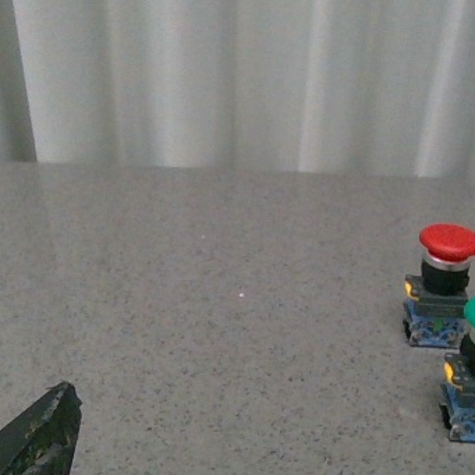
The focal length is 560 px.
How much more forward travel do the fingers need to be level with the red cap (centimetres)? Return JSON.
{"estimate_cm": 22.7}
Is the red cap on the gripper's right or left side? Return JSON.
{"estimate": "right"}
